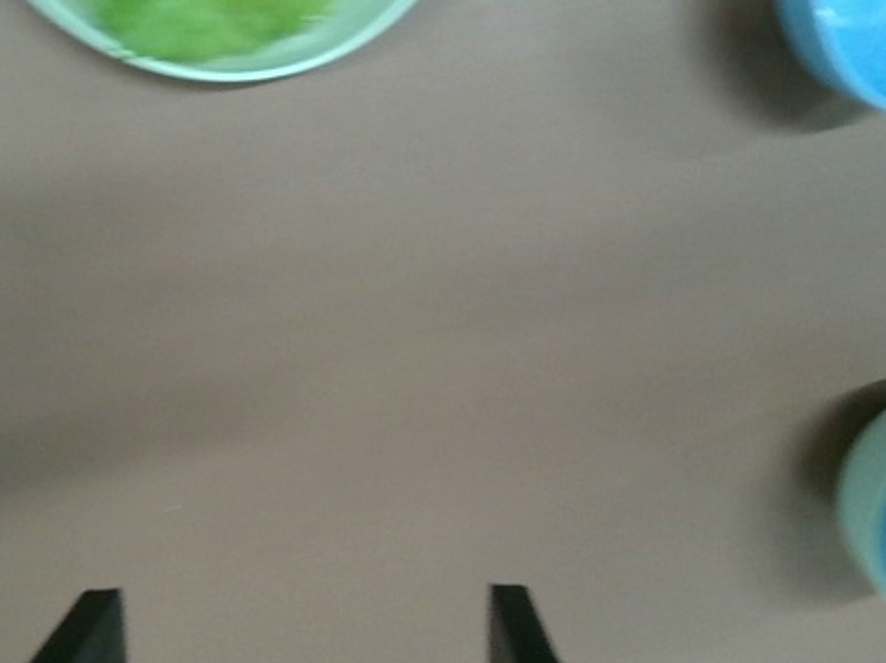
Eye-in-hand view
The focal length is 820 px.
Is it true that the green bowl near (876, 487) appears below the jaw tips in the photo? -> no
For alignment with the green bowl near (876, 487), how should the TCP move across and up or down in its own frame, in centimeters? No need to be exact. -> 27 centimeters right, 5 centimeters down
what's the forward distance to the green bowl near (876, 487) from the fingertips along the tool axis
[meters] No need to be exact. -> 0.24 meters
